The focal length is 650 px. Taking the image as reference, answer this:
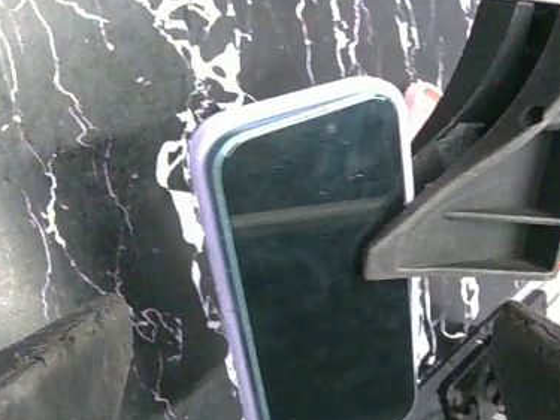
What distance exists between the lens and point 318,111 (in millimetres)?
201

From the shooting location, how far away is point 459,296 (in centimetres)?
49.1

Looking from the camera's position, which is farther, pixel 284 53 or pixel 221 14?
pixel 284 53

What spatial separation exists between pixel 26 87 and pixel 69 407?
0.15 metres

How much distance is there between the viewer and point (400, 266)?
0.755 ft

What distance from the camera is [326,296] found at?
0.22 m

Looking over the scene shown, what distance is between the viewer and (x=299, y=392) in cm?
22.8

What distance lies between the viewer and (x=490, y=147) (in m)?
0.23

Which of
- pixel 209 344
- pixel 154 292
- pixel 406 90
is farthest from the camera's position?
pixel 406 90

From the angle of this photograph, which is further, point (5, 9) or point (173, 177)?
point (173, 177)

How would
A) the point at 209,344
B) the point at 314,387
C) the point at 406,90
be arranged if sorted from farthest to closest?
the point at 406,90
the point at 209,344
the point at 314,387

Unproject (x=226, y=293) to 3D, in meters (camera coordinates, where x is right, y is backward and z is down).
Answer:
(-0.017, -0.207, 0.027)

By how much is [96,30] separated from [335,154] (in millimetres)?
109

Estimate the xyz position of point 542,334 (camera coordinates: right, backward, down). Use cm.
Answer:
(4.7, -11.2, 2.2)

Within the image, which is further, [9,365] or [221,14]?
[221,14]

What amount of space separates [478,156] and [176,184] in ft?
0.42

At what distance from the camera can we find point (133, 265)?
0.891 ft

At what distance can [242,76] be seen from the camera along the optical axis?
1.009 feet

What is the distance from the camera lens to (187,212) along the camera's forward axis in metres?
0.29

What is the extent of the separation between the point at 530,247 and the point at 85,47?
0.19m

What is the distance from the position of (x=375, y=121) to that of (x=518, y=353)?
106mm

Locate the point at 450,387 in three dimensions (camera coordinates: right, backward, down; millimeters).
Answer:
(130, -480, 135)
